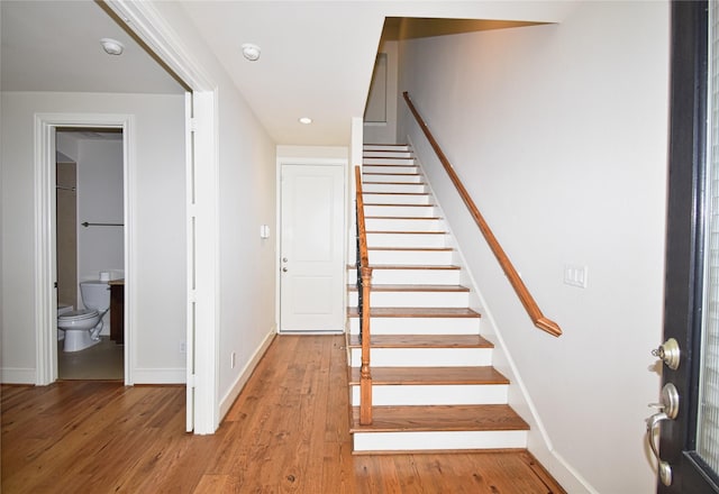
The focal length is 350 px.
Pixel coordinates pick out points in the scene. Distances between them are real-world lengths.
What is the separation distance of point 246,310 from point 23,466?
1.58 meters

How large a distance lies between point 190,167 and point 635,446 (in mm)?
2618

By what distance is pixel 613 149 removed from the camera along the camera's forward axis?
1.45 metres

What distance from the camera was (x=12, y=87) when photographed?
2.82 metres

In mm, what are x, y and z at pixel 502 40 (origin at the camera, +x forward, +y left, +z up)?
(2455, -994, 1431)

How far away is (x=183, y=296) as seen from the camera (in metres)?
3.01

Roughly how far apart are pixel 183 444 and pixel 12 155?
2794 mm

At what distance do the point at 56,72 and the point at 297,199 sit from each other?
251 centimetres

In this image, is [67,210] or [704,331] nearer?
[704,331]

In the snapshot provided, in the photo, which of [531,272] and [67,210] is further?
[67,210]

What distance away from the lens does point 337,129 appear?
3.74m

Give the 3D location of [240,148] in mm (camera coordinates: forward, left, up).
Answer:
(2881, 966, 801)

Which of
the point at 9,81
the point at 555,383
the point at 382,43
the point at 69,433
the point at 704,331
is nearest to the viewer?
the point at 704,331

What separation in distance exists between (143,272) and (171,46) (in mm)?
1981

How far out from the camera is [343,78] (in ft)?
8.25

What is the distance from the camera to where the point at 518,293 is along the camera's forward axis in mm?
2033

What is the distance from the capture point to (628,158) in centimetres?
138

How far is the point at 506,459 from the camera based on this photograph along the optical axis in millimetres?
2004

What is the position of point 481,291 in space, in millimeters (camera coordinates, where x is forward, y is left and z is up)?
(2742, -945, -344)

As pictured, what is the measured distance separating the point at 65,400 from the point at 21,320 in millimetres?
857

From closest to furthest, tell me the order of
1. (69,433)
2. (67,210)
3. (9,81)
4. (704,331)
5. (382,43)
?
(704,331), (69,433), (9,81), (67,210), (382,43)

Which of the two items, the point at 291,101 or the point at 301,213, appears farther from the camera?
the point at 301,213

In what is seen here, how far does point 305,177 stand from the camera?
4559 mm
